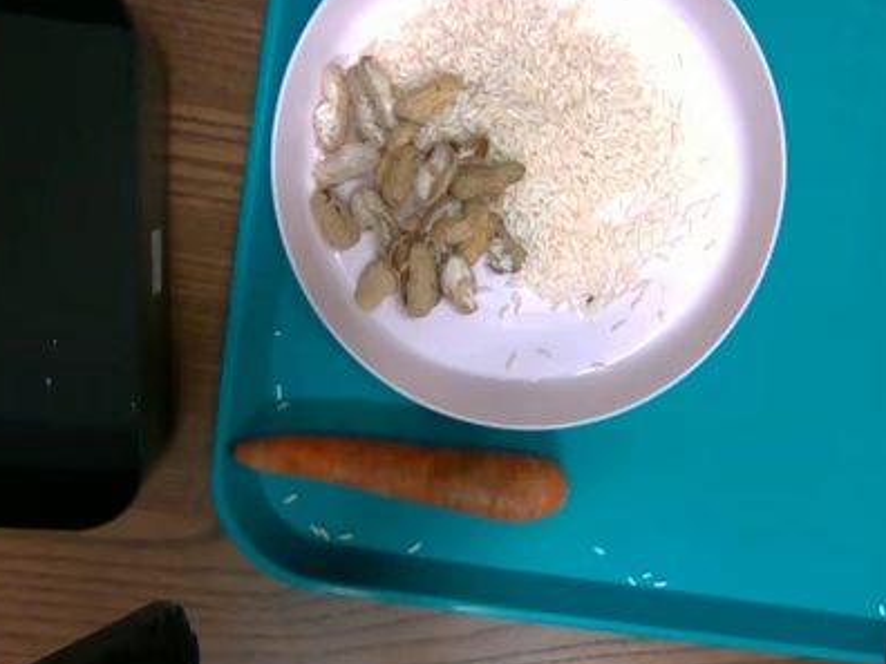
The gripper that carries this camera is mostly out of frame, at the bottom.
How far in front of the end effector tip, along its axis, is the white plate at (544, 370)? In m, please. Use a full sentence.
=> Along where the gripper points, the separation between its tips and the white plate is 0.195 m.
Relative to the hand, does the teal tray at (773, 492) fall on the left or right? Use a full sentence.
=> Compared with the jaws, the teal tray is off to the right.
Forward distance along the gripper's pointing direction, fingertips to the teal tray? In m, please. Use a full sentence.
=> Measured along the approach axis, the fingertips are short of the teal tray by 0.195 m.
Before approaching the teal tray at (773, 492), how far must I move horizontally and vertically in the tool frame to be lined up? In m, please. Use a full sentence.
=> To center the teal tray at (773, 492) on the tool axis, the gripper moves 0.100 m right and 0.109 m down.
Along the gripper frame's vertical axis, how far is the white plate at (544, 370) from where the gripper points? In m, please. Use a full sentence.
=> In the tool frame, the vertical correction needed to align with the white plate at (544, 370) is 0.051 m down.
